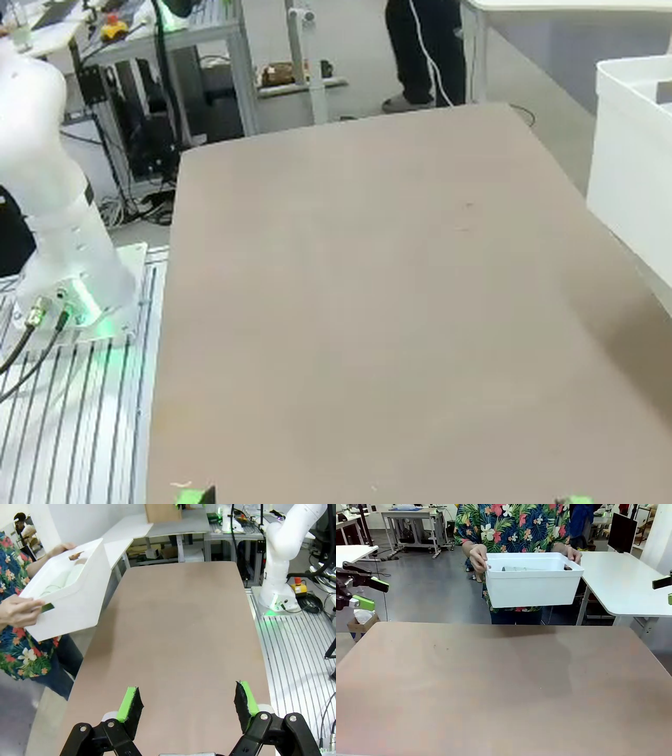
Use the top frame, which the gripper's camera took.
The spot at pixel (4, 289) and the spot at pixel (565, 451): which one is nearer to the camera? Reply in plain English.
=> The spot at pixel (565, 451), I think.
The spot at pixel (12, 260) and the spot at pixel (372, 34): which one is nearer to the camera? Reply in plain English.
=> The spot at pixel (12, 260), I think.
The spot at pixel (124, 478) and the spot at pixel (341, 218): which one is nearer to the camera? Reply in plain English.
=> The spot at pixel (124, 478), I think.
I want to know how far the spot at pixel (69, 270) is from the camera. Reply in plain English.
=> 91.3 cm from the camera.
